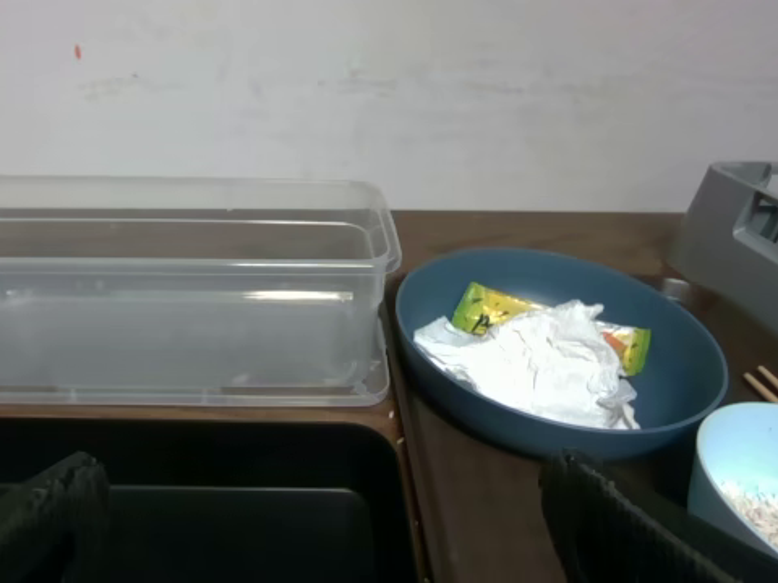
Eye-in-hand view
- After going 2.3 inches forward, am I still short of the black tray at pixel column 258, row 502?
A. No B. Yes
- B
- how far left right up down to get on the black tray at pixel column 258, row 502
A. 1 inch to the left; 6 inches up B. 1 inch to the right; 6 inches up C. 1 inch to the right; 6 inches down D. 1 inch to the left; 6 inches down
- D
